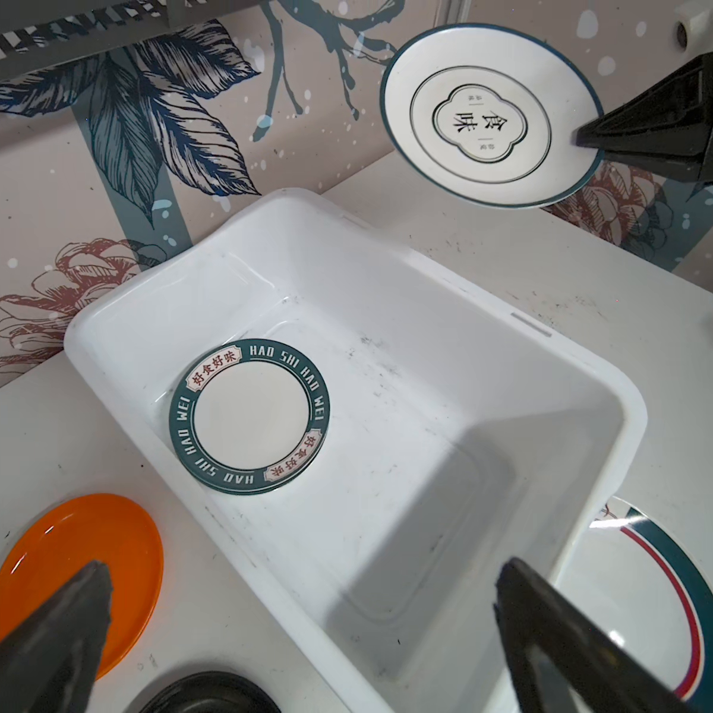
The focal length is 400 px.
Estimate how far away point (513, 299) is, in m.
0.585
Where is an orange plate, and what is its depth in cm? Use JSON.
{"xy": [100, 528], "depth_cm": 39.7}
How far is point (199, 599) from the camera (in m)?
0.372
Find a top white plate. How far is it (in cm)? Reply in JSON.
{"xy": [489, 102], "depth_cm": 33.8}
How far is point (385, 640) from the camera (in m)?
0.352
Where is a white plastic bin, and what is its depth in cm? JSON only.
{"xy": [469, 466], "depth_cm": 44.2}
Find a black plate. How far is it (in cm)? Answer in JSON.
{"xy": [211, 691], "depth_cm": 32.0}
